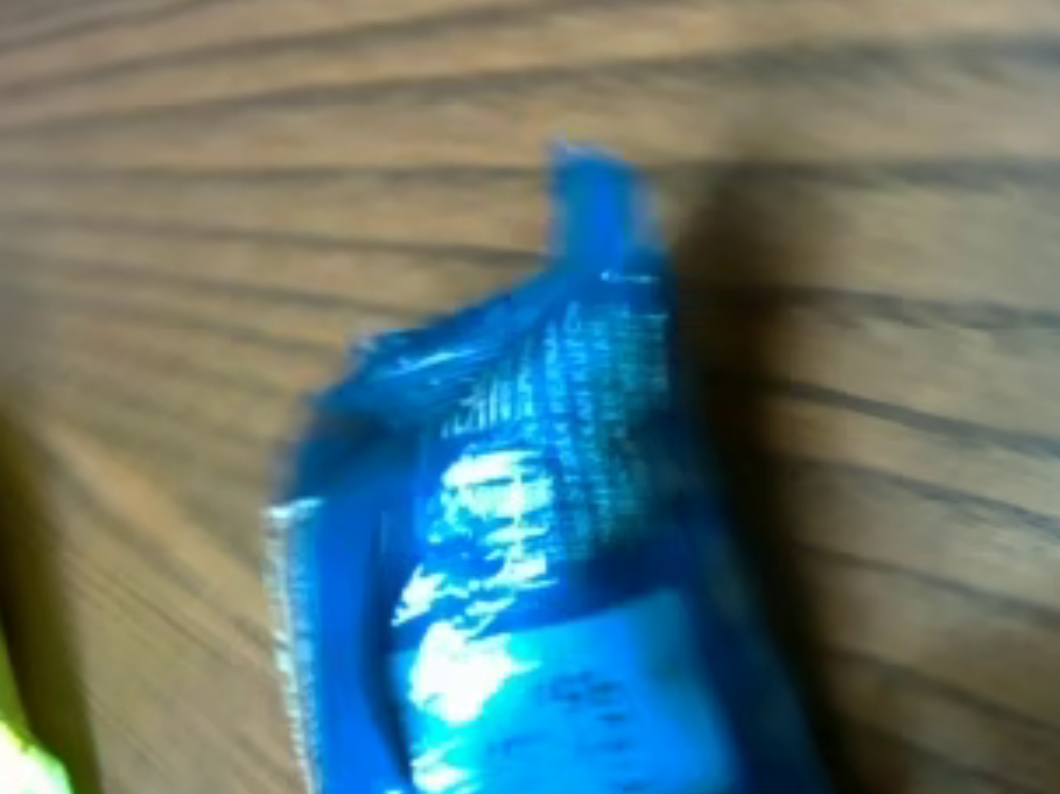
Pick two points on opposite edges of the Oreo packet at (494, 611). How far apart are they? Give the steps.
True size ≈ 3.9 cm
Endpoints: (286, 680), (729, 535)
Size in the image = √((729 − 286)² + (680 − 535)²) = 466 px
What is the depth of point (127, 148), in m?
0.167
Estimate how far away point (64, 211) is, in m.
0.185
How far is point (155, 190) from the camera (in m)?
0.165
